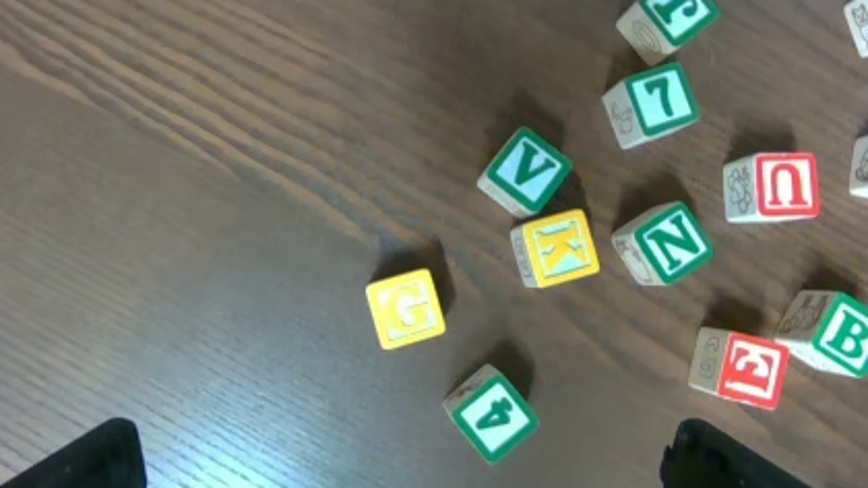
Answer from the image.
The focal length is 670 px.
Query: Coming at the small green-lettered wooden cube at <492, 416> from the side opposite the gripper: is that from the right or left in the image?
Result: right
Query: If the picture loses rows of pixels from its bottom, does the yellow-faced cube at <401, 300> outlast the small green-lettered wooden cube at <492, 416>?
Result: yes
